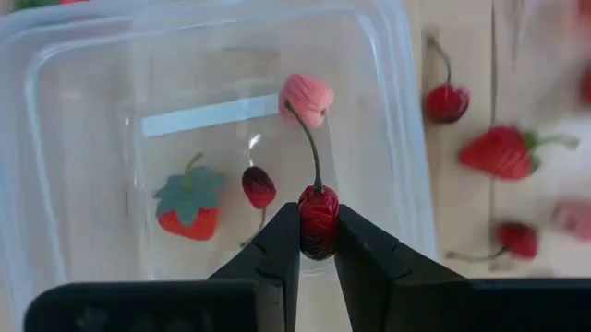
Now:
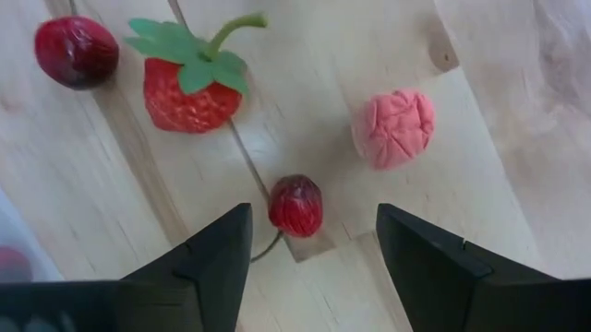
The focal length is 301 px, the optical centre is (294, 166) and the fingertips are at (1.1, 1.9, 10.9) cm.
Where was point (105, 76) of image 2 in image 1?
[453, 120]
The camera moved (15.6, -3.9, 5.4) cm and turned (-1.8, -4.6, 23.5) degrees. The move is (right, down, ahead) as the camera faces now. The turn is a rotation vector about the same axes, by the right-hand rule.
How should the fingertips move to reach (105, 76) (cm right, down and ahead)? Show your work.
Same point in image 1: (453, 120)
Lens distortion: small
Corrected for the turn = (453, 120) rotated by (1.8, 4.6, -23.5) degrees = (450, 40)
Parallax in x = 450 - 105 = 345 px
Pixels from centre = 450 - 294 = 156 px
Depth = (focal length · move right - pixels from centre · move ahead) / parallax = (301 · 15.6 - 156 · 5.4) / 345 = (4695.6 - 842.4) / 345 = 3853.2 / 345 = 11.2 cm
Right of the camera = (x - centre x) · depth / focal length = (105 - 294) · 11.2 / 301 = -7.0 cm
Down from the camera = (y - centre y) · depth / focal length = (76 - 166) · 11.2 / 301 = -3.3 cm
Offset = (right, down, depth) - fingertips = (-7.0, -3.3, 11.2) - (1.1, 1.9, 10.9) = (-8.1, -5.2, 0.3) cm
Would the fingertips close on that exact spot? no
